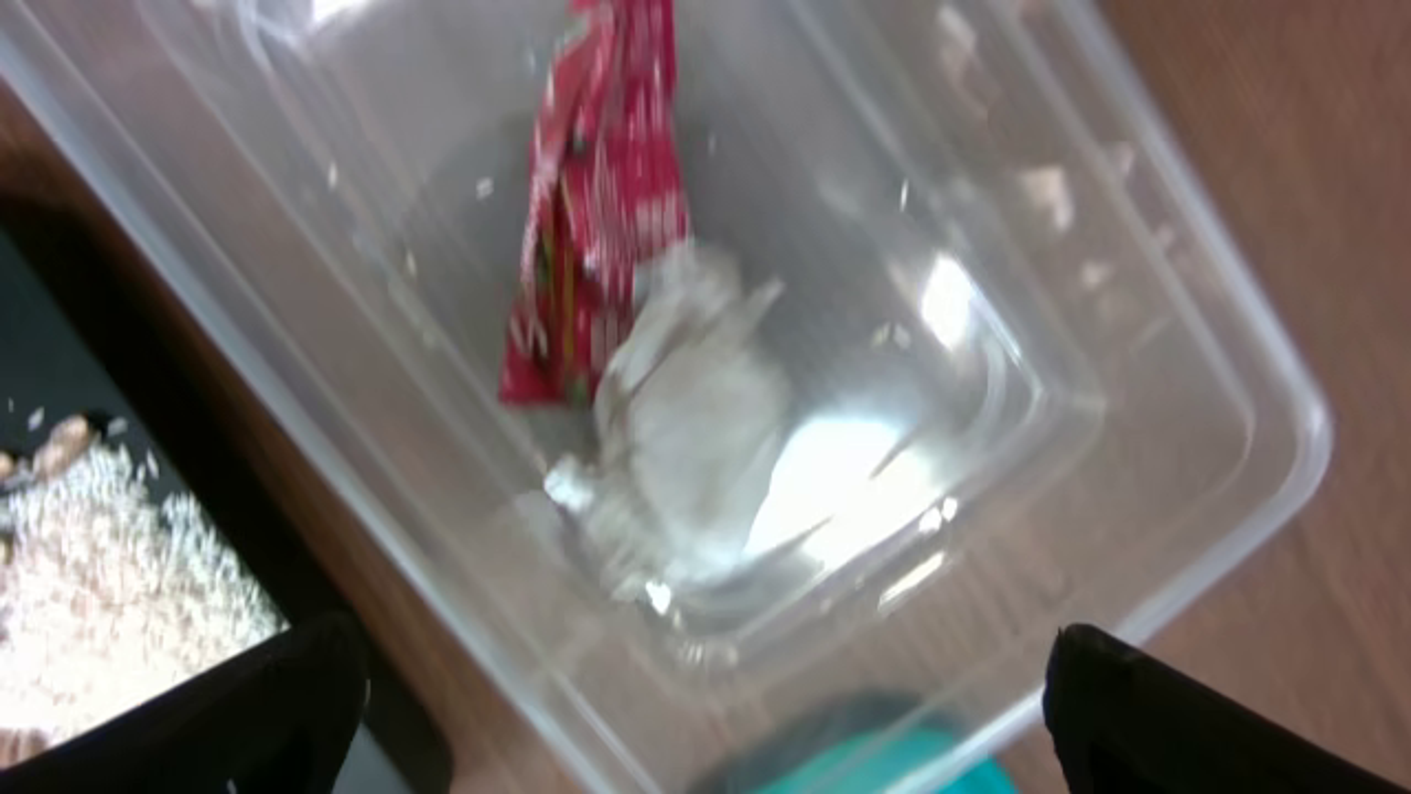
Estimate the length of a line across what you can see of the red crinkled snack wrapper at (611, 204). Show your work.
Physical size ~ 5.2 cm
Edge pixels: (530, 194), (686, 215)
Apparent size = sqrt((686 - 530)**2 + (215 - 194)**2) = 157 px
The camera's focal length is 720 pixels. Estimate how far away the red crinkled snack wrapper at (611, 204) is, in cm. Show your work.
Depth = focal length * physical size / apparent size = 720 * 5.2 / 157 = 23.8 cm
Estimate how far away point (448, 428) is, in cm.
25.4
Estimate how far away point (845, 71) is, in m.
0.250
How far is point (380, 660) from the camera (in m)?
0.262
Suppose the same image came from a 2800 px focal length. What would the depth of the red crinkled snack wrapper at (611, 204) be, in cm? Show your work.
Depth = focal length * physical size / apparent size = 2800 * 5.2 / 157 = 92.7 cm
